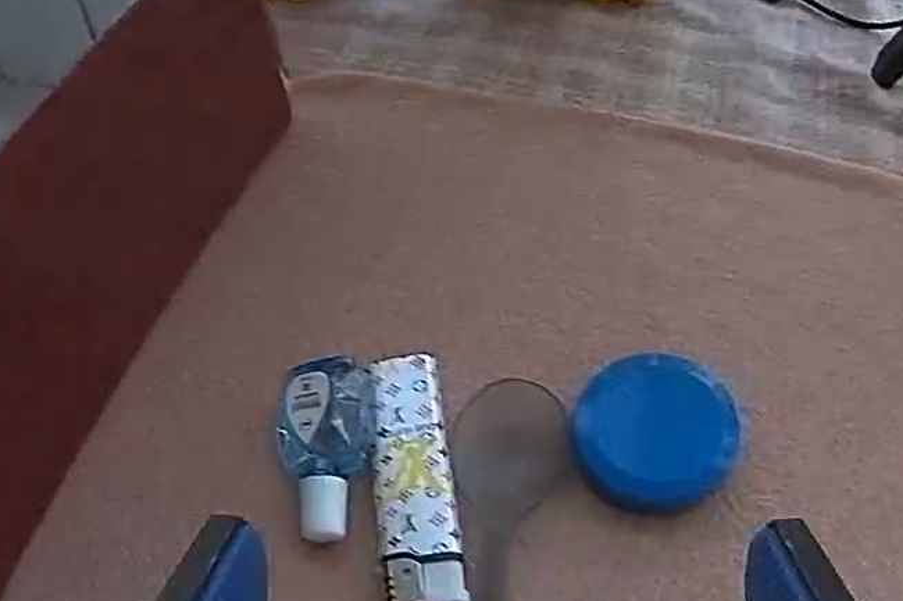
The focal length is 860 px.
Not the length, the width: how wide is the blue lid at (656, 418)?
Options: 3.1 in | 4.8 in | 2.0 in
2.0 in
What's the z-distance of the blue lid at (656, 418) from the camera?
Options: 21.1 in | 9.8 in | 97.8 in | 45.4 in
9.8 in
